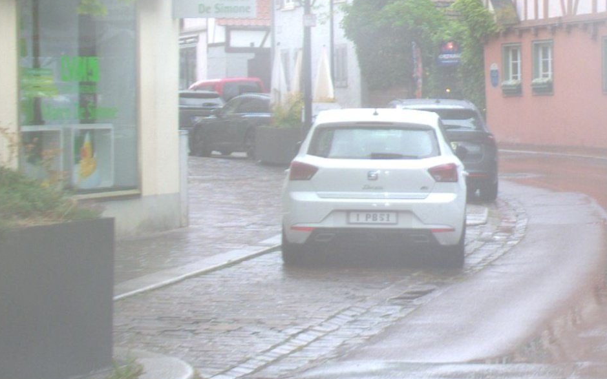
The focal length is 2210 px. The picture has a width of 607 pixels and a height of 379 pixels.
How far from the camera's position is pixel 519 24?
5507 cm

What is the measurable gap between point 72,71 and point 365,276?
4.82 meters

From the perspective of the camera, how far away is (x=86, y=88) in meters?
23.2

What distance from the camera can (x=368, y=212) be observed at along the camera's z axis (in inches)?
785

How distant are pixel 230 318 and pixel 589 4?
3740 centimetres

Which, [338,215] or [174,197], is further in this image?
[174,197]

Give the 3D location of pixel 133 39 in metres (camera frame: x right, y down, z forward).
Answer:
(-1.82, -1.60, 23.79)

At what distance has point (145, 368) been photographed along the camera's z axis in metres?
12.2

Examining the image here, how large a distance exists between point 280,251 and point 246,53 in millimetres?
53998

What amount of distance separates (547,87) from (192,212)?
100ft

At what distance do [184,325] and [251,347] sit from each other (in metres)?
1.19

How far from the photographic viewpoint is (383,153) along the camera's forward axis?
19945 millimetres

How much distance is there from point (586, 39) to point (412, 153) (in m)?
32.9

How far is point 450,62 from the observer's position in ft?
196

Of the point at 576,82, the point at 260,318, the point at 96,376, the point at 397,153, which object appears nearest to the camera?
the point at 96,376

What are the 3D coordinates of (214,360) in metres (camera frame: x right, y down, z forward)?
(-0.53, 1.01, 13.28)

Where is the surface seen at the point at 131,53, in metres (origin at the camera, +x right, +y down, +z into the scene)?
(-1.84, -1.45, 23.74)

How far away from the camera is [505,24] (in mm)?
55790

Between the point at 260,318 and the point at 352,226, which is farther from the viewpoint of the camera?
the point at 352,226

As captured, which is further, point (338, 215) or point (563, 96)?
point (563, 96)

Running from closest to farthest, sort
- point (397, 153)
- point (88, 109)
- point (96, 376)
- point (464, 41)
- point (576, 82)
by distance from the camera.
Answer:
point (96, 376), point (397, 153), point (88, 109), point (576, 82), point (464, 41)

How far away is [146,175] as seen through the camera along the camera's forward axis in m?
23.9

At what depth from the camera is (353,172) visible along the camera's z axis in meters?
20.0
